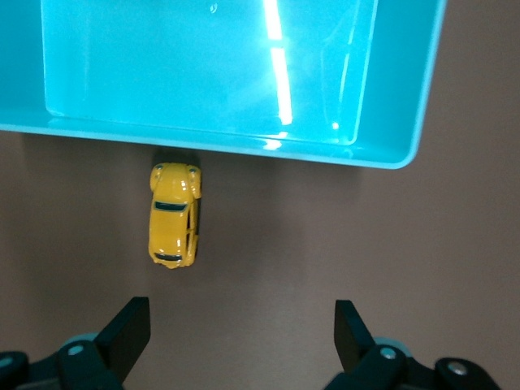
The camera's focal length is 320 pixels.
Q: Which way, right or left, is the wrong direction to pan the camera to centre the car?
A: right
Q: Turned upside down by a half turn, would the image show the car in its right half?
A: yes
